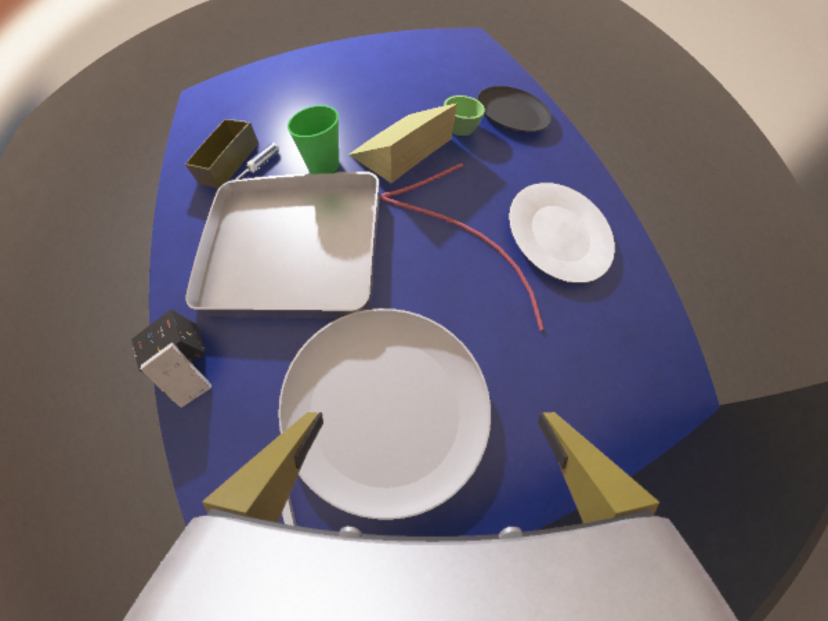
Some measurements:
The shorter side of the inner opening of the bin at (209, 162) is 6.3 centimetres.
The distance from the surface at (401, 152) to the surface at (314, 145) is 12.7 centimetres.
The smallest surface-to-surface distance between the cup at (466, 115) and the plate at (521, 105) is 2.0 centimetres.
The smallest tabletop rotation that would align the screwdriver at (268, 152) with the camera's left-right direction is 52°.
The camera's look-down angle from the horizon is 70°.
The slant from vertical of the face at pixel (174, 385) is 34°.
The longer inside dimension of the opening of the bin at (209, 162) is 11.3 centimetres.
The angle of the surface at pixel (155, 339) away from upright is 90°.
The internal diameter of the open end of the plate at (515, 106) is 14.9 centimetres.
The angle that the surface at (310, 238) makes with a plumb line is 90°.
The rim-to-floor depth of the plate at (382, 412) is 2.2 centimetres.
